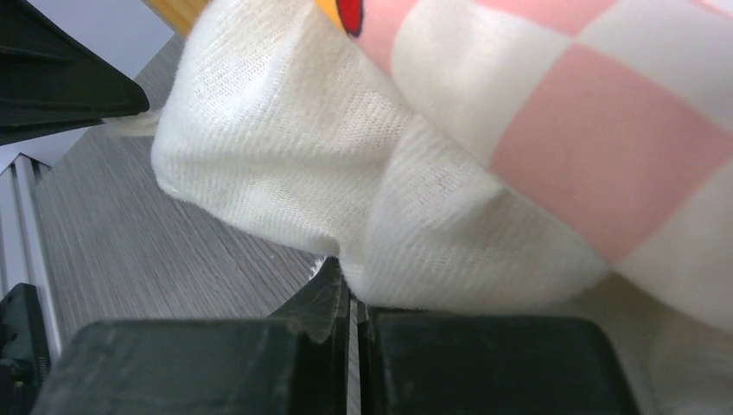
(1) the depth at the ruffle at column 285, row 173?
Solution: The distance between the lens and the ruffle at column 285, row 173 is 8.2 centimeters.
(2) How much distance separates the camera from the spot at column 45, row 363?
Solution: In camera coordinates, the spot at column 45, row 363 has a depth of 24.9 centimeters.
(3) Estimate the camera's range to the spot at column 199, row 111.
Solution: Looking through the camera, the spot at column 199, row 111 is about 8.2 centimeters away.
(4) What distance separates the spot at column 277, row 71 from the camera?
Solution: From where the picture was taken, the spot at column 277, row 71 is about 7.4 centimeters away.
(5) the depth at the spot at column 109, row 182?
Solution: The spot at column 109, row 182 sits 31.8 centimeters from the camera.
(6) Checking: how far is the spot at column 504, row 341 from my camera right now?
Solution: Along the camera's viewing axis, the spot at column 504, row 341 is 3.3 centimeters out.
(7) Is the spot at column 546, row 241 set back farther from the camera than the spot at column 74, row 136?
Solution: no
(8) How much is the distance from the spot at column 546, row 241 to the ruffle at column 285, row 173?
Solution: The distance of the spot at column 546, row 241 from the ruffle at column 285, row 173 is about 5.4 centimeters.
